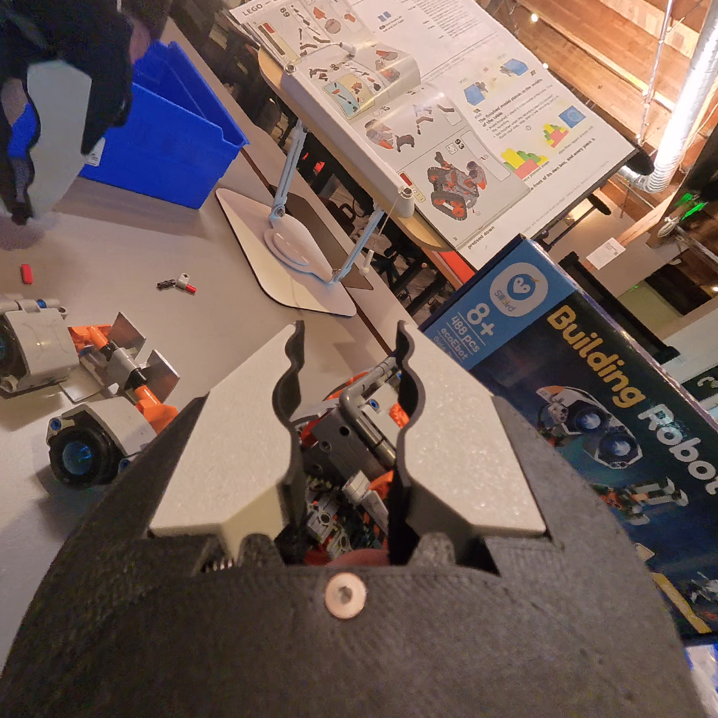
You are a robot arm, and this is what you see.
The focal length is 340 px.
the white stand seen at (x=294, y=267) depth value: 471mm
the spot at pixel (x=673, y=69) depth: 4019mm
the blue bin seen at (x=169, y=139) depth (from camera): 324mm
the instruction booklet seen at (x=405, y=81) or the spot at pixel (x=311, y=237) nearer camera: the instruction booklet seen at (x=405, y=81)
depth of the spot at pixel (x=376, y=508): 160mm
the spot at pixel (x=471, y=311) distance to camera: 328mm
